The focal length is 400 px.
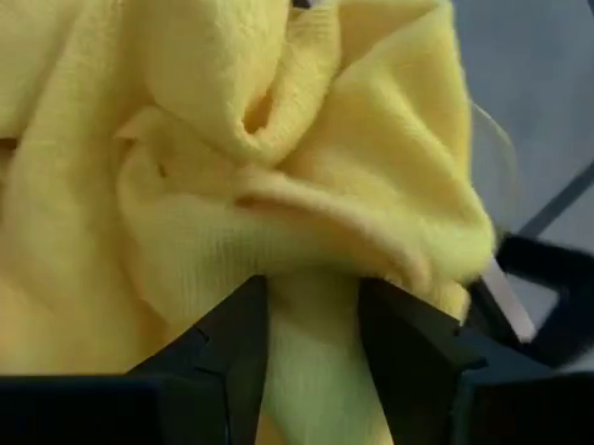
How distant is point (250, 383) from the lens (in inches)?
3.02

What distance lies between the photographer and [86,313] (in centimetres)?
11.1

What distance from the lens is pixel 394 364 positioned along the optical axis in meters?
0.083

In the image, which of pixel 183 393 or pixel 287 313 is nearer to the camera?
pixel 183 393

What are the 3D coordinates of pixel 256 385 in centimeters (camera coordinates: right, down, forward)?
(-0.8, 3.4, 8.3)

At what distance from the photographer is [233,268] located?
3.95 inches

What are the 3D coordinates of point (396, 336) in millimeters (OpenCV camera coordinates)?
(20, 23, 81)

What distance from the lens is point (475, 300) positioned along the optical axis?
24.5 centimetres

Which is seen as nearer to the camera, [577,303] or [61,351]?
[61,351]

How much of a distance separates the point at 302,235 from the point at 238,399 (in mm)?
43

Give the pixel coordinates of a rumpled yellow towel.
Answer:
(248,161)

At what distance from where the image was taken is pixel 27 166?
105mm

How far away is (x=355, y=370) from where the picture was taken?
10.2cm

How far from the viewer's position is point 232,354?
2.53 inches

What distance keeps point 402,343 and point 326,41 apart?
7.9 cm

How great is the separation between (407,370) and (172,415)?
2.05 inches

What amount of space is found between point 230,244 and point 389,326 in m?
0.041

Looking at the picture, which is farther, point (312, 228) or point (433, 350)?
point (312, 228)
